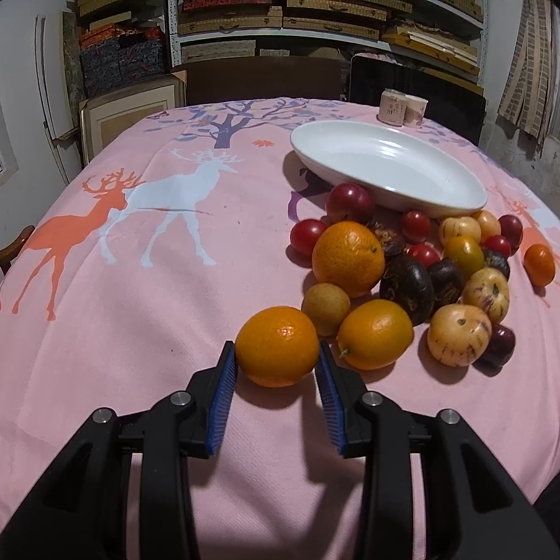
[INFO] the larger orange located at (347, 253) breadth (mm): 43
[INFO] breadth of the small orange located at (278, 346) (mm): 36
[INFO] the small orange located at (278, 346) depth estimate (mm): 103
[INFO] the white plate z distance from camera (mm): 295
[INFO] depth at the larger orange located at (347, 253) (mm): 143
